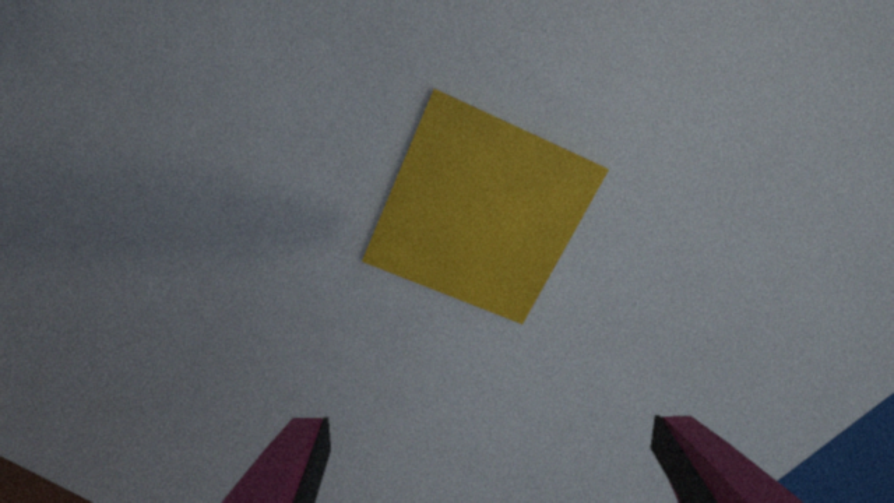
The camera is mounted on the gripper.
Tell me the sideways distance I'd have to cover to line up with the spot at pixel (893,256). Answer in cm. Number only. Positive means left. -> -21.9
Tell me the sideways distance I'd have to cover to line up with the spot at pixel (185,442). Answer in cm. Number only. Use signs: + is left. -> 15.6
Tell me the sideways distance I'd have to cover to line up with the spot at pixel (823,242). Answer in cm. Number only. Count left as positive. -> -18.1
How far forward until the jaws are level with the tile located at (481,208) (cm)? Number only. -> 15.1
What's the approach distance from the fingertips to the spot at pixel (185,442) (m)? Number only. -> 0.163
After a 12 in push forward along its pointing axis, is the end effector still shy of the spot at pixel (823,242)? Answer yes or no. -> no
